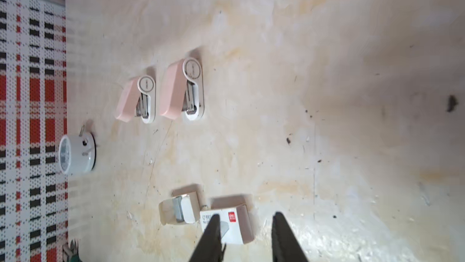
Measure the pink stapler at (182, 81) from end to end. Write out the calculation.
True size: about 5.6 cm
Opposite edges: (181, 112), (183, 59)
Size in the image = sqrt((183 - 181)^2 + (112 - 59)^2) = 53 px
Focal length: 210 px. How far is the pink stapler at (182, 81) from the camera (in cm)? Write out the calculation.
Distance = focal length * true size / size in the image = 210 * 5.6 / 53 = 22.2 cm
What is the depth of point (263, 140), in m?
0.195
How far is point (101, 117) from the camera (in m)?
0.456
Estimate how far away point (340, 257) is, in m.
0.152
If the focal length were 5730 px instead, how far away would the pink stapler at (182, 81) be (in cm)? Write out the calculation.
Distance = focal length * true size / size in the image = 5730 * 5.6 / 53 = 605.4 cm
